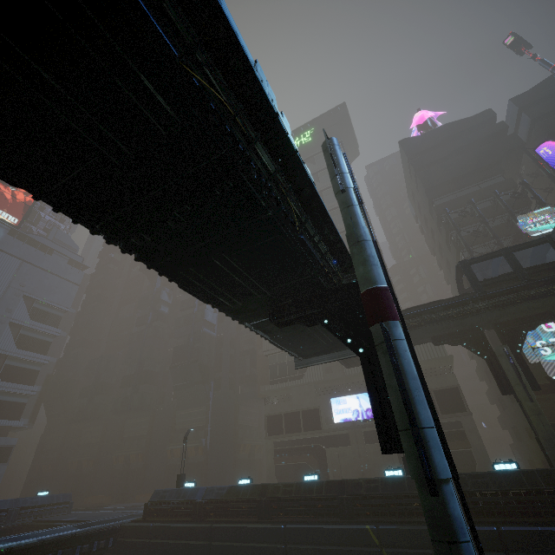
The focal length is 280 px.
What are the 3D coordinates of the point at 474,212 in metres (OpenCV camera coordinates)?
(23.37, -7.76, 32.88)

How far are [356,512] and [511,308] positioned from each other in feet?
55.4

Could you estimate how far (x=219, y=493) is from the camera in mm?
21859

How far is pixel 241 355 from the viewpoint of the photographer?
4828 cm

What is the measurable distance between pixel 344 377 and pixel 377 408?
1182 inches

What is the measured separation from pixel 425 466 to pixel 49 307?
76467 millimetres

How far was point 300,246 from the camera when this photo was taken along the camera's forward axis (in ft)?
25.9

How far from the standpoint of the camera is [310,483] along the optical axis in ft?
64.1

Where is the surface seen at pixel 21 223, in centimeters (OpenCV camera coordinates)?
(-5561, -1176, 6022)

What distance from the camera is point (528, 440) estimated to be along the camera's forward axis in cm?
2558

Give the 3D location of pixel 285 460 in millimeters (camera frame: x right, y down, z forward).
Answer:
(1011, 22513, 34062)

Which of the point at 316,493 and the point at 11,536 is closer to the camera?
the point at 316,493

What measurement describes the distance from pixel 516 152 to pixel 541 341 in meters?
25.1

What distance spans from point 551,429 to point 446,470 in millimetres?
17837

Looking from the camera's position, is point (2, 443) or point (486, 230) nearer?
point (486, 230)

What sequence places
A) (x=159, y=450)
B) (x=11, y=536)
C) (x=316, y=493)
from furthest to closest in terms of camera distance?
(x=159, y=450), (x=11, y=536), (x=316, y=493)

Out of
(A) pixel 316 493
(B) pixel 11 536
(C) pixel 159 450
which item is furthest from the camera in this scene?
(C) pixel 159 450

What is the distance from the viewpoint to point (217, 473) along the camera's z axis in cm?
3725

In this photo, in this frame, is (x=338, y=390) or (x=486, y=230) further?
(x=338, y=390)

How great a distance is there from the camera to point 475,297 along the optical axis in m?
19.4

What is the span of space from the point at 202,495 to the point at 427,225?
45764 millimetres

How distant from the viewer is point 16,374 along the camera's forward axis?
5231 cm

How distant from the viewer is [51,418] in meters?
56.7
